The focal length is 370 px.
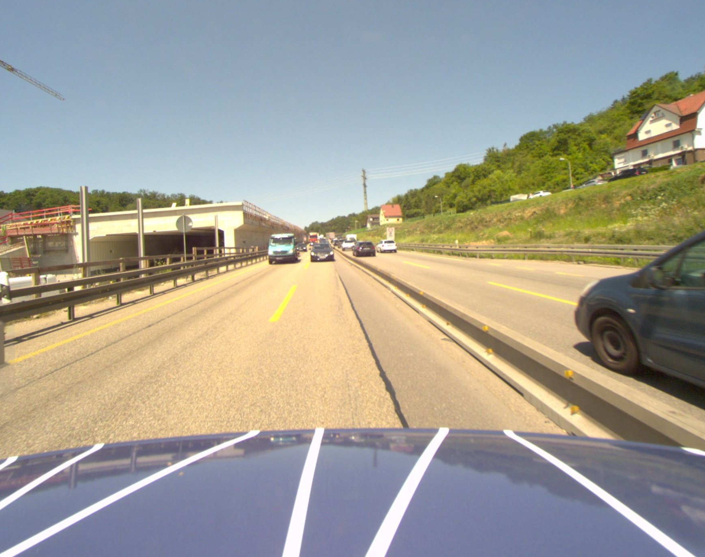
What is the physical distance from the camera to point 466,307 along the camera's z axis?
353 inches

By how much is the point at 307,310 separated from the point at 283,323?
1251 mm

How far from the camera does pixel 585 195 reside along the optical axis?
4573cm

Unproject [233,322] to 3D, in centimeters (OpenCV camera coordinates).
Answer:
(-261, 94, 784)

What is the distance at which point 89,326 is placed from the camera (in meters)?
7.85

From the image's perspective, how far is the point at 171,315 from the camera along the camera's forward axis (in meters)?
8.83

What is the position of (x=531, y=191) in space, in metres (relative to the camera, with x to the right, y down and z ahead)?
(36.40, -18.15, 77.78)

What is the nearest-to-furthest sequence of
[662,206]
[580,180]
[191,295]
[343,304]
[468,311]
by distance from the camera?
[468,311] → [343,304] → [191,295] → [662,206] → [580,180]

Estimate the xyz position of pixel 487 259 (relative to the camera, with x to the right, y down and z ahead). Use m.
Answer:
(8.40, -1.29, 24.14)

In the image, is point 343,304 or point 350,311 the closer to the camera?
point 350,311

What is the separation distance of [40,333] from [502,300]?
1058cm

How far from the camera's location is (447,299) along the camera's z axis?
33.4ft

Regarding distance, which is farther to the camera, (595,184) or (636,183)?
(595,184)

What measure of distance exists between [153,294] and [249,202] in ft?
104

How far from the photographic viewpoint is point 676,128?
57888 mm

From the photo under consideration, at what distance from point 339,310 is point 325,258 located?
18635 mm

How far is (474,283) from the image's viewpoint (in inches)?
524

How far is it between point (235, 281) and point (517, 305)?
11.4m

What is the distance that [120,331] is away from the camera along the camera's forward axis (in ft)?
23.9

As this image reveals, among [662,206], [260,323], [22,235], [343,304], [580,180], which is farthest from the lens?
[580,180]

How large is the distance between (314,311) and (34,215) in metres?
46.8

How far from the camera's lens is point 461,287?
1255 centimetres

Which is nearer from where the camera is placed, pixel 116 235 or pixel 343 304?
pixel 343 304
